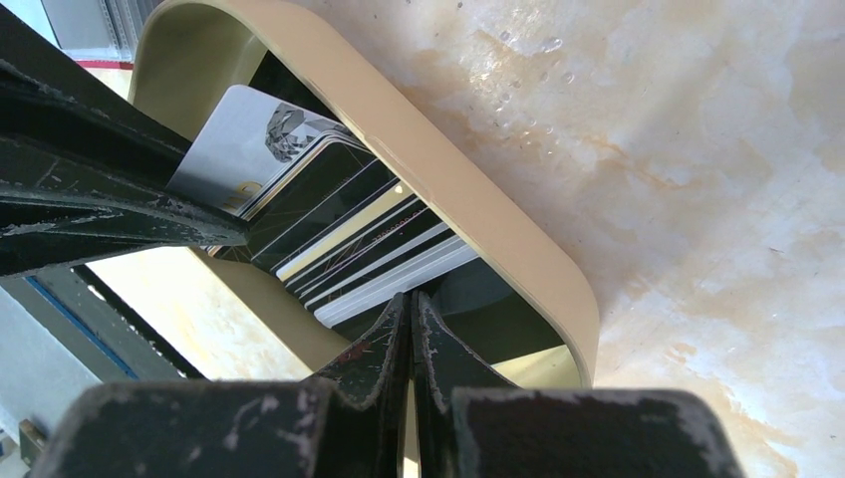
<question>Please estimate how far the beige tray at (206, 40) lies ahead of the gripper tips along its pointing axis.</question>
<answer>about 7.0 centimeters</answer>
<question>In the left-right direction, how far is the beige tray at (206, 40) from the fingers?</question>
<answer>left: 7.1 centimeters</answer>
